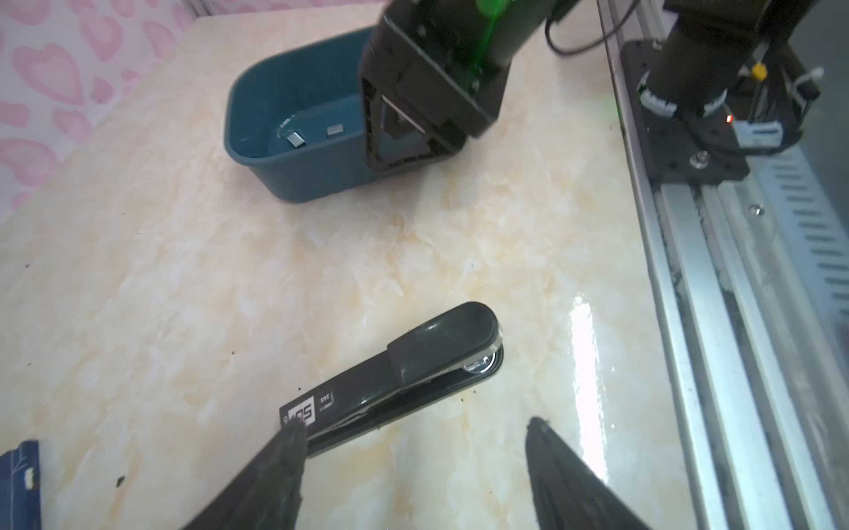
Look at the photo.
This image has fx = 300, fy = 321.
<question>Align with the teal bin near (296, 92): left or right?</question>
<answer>left</answer>
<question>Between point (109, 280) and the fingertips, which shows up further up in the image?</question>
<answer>point (109, 280)</answer>
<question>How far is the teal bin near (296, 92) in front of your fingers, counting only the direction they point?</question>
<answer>approx. 0.345 metres</answer>
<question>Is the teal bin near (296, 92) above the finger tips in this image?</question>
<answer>yes</answer>
